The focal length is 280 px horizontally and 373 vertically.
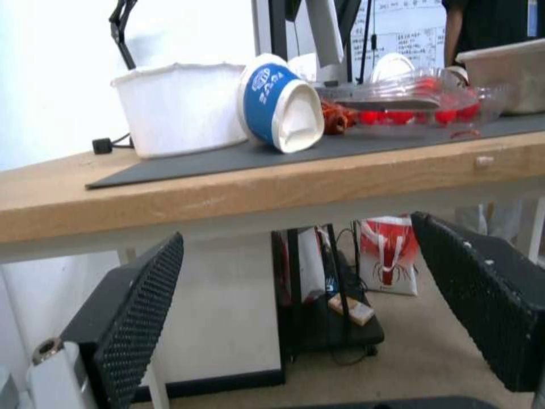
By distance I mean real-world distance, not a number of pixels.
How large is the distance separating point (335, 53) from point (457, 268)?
1.353 meters

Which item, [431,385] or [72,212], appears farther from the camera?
[431,385]

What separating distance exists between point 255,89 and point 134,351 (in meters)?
0.276

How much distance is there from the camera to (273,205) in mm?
218

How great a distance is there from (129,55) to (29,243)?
596mm

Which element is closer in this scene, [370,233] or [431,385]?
[431,385]

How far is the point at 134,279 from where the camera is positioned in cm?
8.4

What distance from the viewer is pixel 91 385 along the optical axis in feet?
0.220

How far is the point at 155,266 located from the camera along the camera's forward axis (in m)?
0.092

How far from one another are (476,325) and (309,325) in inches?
45.09

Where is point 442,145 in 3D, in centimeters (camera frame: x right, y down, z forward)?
(14.6, -4.1, 23.7)

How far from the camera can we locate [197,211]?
0.218m

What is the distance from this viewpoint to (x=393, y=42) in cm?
250.1

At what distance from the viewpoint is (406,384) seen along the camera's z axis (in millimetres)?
983

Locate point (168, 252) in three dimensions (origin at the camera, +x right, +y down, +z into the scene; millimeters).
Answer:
(-38, 12, 100)

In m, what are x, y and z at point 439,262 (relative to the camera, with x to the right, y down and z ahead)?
(0.061, 0.015, 0.102)

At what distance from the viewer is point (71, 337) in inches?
2.66

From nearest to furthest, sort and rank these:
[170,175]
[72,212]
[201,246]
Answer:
[72,212] → [170,175] → [201,246]

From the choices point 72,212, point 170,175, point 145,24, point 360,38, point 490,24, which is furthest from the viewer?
point 360,38

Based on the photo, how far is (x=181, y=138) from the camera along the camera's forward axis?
14.59 inches

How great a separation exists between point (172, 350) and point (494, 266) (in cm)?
108.0

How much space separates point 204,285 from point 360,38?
87.65 inches

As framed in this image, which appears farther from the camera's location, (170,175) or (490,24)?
(490,24)
